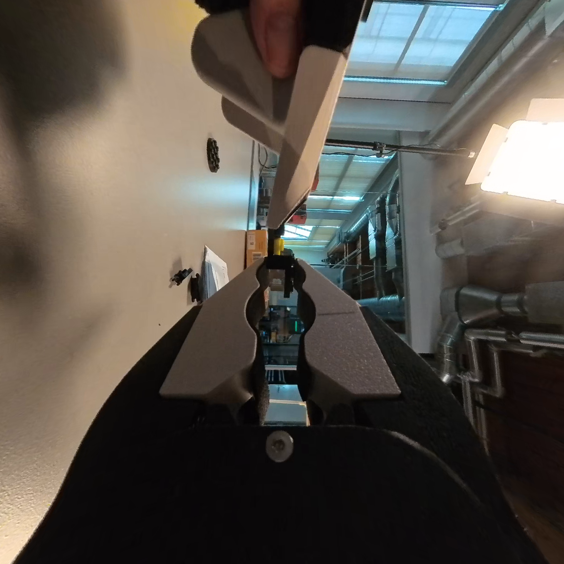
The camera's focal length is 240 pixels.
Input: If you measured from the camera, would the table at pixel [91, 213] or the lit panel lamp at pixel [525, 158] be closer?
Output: The nearer one is the table.
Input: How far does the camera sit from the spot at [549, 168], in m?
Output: About 0.725 metres from the camera.
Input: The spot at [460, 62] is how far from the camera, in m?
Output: Roughly 2.664 metres from the viewpoint.
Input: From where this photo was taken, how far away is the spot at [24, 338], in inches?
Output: It's about 2.8 inches away.
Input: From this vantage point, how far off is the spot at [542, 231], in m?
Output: It's roughly 1.804 metres from the lens.
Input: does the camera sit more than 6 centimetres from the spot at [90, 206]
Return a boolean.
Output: True
